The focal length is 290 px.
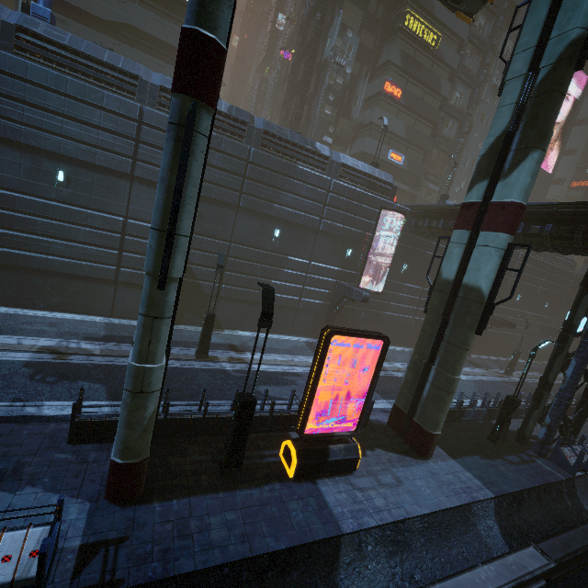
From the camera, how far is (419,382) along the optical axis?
1212cm

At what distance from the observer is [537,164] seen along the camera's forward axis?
9.87m

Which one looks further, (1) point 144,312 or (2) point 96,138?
(2) point 96,138

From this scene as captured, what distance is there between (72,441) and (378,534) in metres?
9.06

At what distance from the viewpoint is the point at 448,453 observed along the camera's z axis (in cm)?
1265

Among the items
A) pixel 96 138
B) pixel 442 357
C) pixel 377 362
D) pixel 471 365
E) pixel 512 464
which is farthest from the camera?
pixel 471 365

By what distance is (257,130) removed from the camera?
18.4 meters

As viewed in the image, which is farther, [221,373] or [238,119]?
[238,119]

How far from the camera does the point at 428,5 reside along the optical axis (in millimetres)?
30141

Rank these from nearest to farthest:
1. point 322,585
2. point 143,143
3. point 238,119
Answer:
1. point 322,585
2. point 143,143
3. point 238,119

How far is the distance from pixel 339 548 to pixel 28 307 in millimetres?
18639

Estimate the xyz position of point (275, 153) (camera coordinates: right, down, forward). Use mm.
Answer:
(-1227, -9129, 19156)

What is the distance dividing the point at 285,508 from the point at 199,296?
14026 millimetres

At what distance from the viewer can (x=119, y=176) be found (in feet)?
52.6

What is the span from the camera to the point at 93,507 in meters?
6.83

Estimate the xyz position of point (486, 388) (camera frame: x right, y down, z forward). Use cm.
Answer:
(1470, 719, 2245)

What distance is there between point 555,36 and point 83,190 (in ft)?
68.4

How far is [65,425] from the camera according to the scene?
29.3ft

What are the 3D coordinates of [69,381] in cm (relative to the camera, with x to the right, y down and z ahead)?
(-837, 327, 1095)

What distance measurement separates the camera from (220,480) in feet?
27.6

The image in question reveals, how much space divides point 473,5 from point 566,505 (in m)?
26.4

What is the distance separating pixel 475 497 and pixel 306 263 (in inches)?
615

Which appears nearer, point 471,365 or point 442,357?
point 442,357
